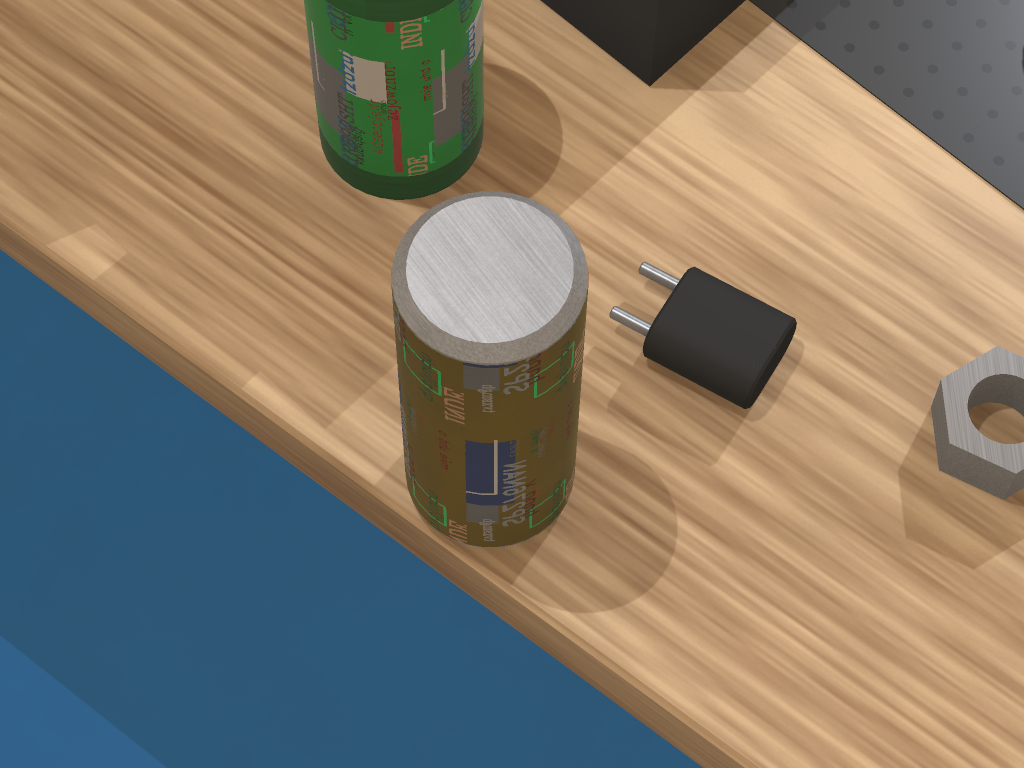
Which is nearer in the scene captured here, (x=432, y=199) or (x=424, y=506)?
(x=424, y=506)

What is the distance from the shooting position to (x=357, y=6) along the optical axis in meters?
0.73

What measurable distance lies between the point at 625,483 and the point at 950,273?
13.3 cm

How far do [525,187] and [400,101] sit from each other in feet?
0.24

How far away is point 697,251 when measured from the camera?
0.82m

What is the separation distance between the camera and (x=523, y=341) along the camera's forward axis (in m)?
0.66

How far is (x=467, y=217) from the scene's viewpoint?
67.3 centimetres

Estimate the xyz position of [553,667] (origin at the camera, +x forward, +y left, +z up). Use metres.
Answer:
(1.487, -0.025, -0.169)

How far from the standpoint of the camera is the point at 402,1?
0.73 metres

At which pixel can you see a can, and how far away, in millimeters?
[489, 365], 659 millimeters

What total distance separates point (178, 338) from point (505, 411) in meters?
0.16

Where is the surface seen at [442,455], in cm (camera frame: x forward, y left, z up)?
(71.8, 2.0, -2.1)

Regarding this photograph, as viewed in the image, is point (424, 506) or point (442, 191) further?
point (442, 191)

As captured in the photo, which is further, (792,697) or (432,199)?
(432,199)

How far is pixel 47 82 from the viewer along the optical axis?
851mm

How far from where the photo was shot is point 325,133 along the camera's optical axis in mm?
820

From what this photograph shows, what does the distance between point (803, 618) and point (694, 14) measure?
0.21 m

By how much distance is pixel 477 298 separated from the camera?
66.2cm
